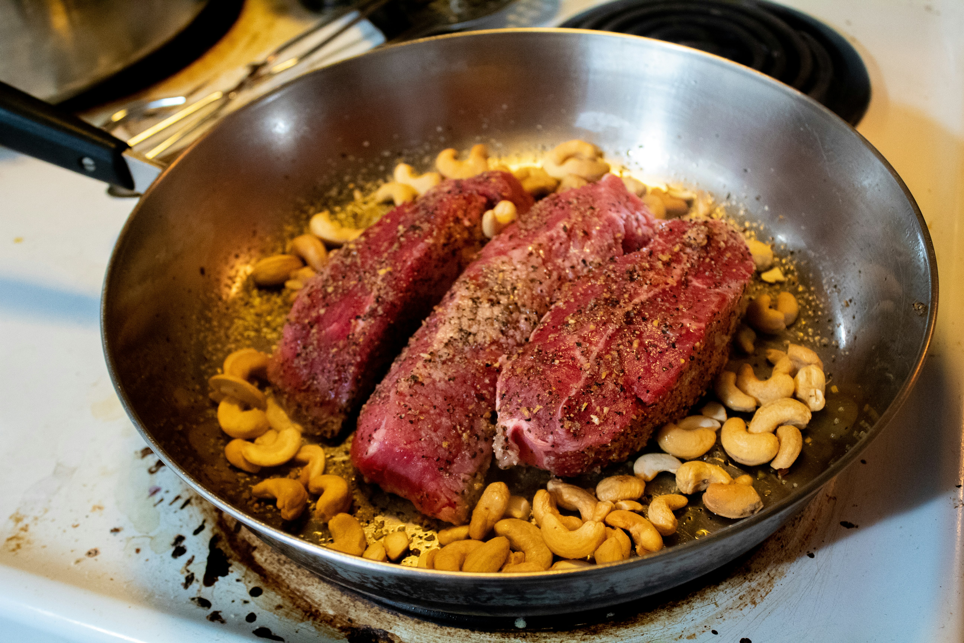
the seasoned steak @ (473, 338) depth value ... 37.8 centimetres
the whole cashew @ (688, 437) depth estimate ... 35.9 centimetres
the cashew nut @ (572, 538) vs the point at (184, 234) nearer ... The cashew nut @ (572, 538)
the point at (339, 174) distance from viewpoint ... 49.4 centimetres
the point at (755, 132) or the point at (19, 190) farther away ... The point at (19, 190)
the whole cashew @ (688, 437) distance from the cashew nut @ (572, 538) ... 6.5 centimetres
